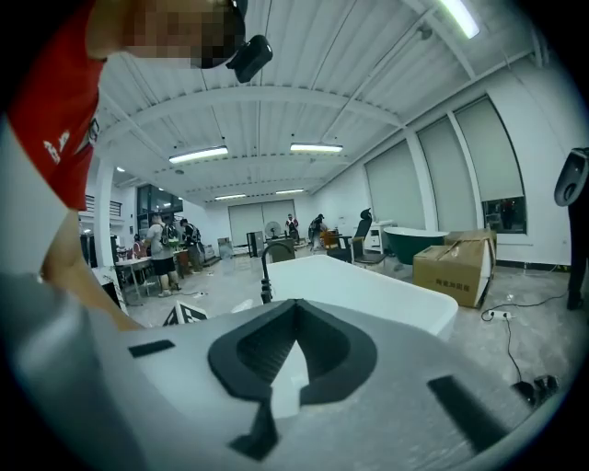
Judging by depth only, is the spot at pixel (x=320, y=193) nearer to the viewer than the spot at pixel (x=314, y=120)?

No

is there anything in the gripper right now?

no, i can't see anything held in the gripper.

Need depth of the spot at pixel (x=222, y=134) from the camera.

7.0 feet

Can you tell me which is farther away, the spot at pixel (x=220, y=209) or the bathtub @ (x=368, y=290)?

The spot at pixel (x=220, y=209)

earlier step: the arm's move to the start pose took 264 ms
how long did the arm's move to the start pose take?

it took 264 ms.

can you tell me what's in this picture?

it's a fisheye view over a black gripper in a big white room, with a large white tub-like object in front, a cardboard box and a dark green tub to the right, someone in a red shirt close by on the left, and more people in the background.

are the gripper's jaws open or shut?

they look shut, with the black tips meeting at the far end.

